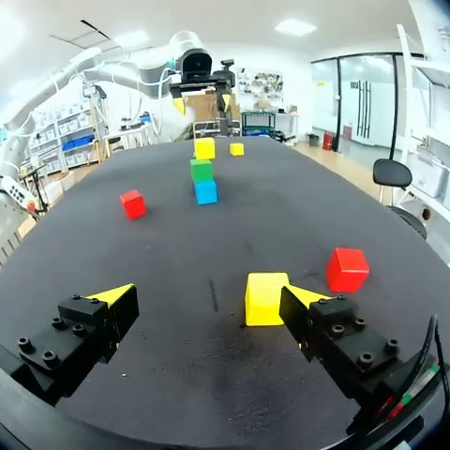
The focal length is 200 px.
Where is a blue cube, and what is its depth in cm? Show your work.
Location: (206, 196)
Endpoints: (204, 181), (207, 204)
Size in pixels = √((207 - 204)² + (204 - 181)²) = 23 px
Real size ≈ 3.5 cm
Distance = focal length × real size / size in pixels = 200 × 3.5 / 23 = 30.4 cm
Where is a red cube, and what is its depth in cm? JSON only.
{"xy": [348, 271], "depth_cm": 13.5}
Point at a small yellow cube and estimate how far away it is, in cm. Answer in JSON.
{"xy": [235, 149], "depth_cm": 53.0}
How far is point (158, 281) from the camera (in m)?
0.175
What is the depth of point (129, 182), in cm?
40.9
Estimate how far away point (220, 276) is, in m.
0.179
